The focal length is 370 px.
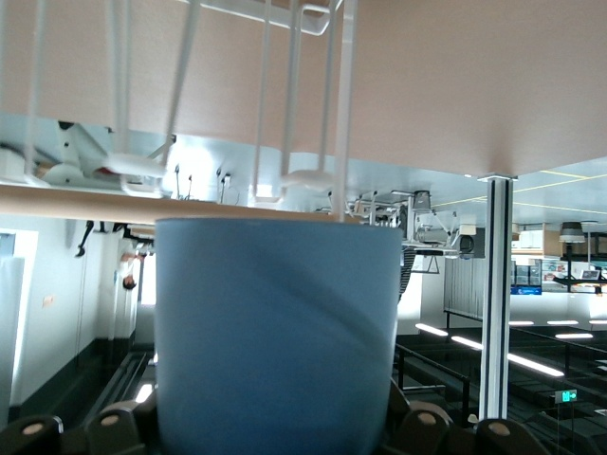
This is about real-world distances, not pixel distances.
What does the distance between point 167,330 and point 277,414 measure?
0.036 m

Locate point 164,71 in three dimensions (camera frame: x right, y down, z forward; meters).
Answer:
(-0.146, -0.165, 0.376)

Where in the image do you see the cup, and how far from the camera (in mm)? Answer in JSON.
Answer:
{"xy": [274, 332], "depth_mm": 88}

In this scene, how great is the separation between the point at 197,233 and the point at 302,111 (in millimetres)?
402

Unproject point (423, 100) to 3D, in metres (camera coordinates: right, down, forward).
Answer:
(0.134, -0.149, 0.418)

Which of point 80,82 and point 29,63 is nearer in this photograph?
point 29,63

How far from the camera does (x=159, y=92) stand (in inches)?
16.73

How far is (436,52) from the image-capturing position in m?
0.320

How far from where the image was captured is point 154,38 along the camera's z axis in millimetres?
319

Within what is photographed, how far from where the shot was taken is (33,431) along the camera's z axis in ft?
0.323

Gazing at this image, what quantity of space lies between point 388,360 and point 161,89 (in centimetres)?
41.7

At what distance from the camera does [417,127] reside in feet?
1.659

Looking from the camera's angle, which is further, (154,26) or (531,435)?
(154,26)

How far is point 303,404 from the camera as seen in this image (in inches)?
3.57

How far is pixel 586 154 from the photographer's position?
584 mm

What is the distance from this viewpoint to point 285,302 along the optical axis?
0.087 meters

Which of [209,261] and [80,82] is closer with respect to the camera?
[209,261]

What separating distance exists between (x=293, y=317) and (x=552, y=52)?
0.355 meters
